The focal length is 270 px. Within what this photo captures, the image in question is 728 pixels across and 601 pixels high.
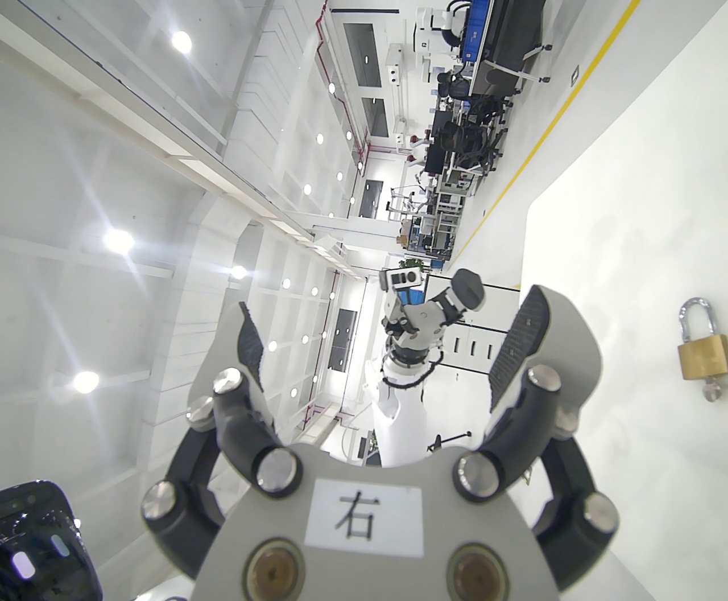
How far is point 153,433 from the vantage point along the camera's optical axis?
295.7cm

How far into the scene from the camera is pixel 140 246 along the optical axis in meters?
2.745

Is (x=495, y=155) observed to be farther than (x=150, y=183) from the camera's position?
Yes

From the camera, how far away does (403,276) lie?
44.2cm

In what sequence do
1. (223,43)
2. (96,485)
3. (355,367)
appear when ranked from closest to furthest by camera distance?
(96,485), (223,43), (355,367)

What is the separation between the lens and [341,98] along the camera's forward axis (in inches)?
222.09

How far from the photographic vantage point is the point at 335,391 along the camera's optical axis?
6.323 m

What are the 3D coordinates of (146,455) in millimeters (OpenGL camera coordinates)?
(-2557, -1917, -2932)

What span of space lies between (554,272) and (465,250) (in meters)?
5.012

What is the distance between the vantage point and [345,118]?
591.9 cm

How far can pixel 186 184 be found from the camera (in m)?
3.130

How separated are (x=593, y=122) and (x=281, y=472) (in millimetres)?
2470

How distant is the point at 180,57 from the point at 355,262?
471.8 cm

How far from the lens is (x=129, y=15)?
7.011 feet

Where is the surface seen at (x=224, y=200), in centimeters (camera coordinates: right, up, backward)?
(-186.6, 115.6, -348.9)

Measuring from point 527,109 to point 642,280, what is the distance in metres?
3.767

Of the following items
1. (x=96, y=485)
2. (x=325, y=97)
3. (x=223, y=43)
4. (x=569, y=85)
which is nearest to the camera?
(x=569, y=85)

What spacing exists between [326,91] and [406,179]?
2.358 metres

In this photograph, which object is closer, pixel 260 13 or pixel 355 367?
pixel 260 13

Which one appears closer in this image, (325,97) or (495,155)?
(495,155)

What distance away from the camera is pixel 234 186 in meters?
3.190

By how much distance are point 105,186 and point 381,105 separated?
569.2cm

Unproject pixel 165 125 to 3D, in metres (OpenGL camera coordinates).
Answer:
(-1.837, 1.476, -2.330)
